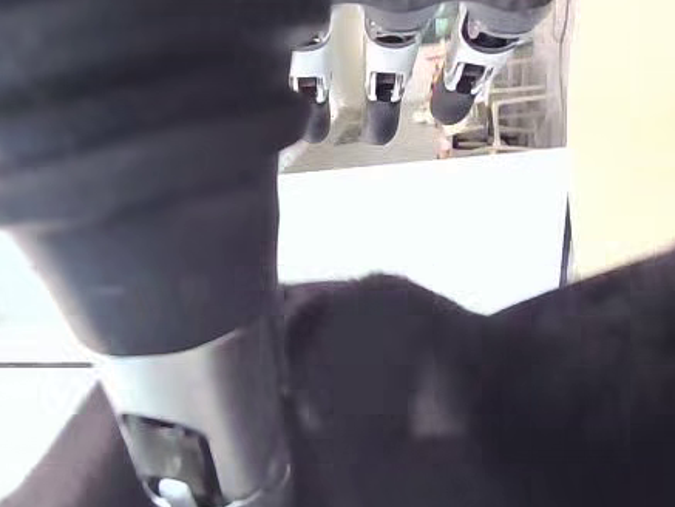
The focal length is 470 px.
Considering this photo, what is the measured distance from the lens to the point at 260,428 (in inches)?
2.90

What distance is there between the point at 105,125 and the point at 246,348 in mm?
36

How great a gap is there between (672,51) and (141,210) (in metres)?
0.445

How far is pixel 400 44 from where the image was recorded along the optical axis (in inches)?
6.27

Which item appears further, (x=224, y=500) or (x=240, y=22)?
(x=224, y=500)

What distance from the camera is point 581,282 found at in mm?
109

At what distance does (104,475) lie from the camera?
89 mm

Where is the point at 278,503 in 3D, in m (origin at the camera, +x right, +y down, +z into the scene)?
(-0.010, 0.043, 0.079)

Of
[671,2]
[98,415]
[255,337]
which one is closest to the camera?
[255,337]

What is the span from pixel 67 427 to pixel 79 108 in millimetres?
81

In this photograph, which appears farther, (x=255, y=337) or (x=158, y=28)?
(x=255, y=337)

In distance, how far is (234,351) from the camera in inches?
2.61

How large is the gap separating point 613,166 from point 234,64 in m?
0.448

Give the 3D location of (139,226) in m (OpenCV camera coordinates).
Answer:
(-0.023, -0.003, 0.053)

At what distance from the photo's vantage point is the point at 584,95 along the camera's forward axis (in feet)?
1.370

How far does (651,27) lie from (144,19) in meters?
0.445

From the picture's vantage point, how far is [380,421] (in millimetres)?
90

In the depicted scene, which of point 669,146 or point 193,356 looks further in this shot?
point 669,146

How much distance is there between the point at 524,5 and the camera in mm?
87

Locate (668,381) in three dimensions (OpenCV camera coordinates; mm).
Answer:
(61, 24, 88)

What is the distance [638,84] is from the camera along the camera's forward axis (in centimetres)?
38.8

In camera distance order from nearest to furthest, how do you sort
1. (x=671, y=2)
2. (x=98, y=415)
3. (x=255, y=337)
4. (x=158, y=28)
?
(x=158, y=28)
(x=255, y=337)
(x=98, y=415)
(x=671, y=2)

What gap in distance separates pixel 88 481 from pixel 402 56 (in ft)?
0.516
